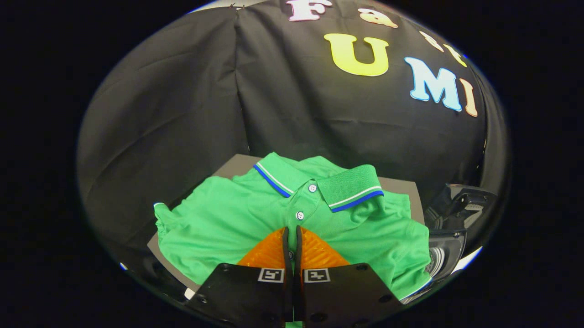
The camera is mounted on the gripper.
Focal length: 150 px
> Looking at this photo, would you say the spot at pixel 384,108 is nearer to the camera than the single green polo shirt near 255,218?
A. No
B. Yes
A
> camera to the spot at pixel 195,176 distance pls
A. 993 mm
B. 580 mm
B
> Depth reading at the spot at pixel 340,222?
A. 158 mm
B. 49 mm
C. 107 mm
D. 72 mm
A
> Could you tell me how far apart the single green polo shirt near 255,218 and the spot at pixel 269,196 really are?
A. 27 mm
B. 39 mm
B
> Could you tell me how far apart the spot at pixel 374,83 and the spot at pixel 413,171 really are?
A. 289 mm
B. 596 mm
B
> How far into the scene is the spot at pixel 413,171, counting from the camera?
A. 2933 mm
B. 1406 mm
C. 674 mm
C
